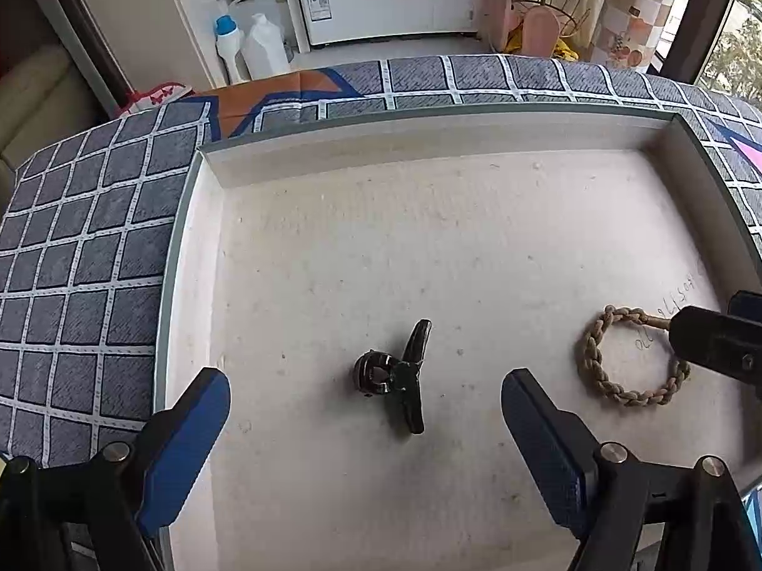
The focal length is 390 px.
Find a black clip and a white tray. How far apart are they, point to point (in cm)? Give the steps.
Black clip: pixel (379, 374), depth ≈ 13.4 cm
White tray: pixel (501, 225), depth ≈ 18.1 cm
Gap across the image ≈ 8.6 cm
Depth gap = 18.1 - 13.4 = 4.7 cm
Total distance = sqrt(gap across the image^2 + depth gap^2) = sqrt(8.6^2 + 4.7^2) = 9.8 cm
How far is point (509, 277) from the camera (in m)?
0.17
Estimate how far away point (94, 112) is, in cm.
95.2
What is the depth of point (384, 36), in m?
1.15
